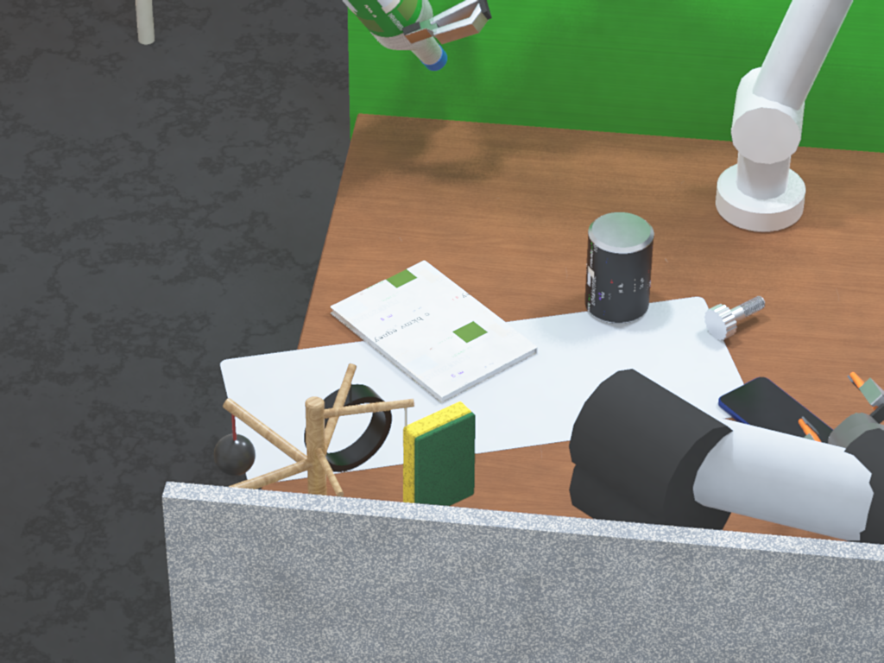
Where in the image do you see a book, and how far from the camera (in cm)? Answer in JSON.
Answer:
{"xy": [433, 331], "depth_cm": 305.8}

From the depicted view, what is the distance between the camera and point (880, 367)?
9.939ft

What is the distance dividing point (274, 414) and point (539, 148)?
589mm

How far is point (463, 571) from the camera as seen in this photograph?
2.39m

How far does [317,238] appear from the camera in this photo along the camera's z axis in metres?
4.25

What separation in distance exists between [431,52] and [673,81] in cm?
30.7

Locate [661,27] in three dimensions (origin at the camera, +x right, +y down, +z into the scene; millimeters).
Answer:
(266, -369, 3273)

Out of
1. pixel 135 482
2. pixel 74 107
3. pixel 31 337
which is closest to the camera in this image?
pixel 135 482

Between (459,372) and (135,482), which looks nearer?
(459,372)

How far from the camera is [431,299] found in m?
3.10

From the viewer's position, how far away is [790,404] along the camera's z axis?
2.96m

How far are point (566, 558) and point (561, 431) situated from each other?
58.6 cm

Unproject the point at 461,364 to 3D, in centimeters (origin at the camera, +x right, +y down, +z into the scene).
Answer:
(2.2, 3.7, 301.2)

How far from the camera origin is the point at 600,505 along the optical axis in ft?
8.50

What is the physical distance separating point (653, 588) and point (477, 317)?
0.76 metres

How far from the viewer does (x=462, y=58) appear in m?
3.34

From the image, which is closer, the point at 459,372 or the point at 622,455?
the point at 622,455

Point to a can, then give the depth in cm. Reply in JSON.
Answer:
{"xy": [619, 268], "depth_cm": 302.8}

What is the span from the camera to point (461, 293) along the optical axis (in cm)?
311.1
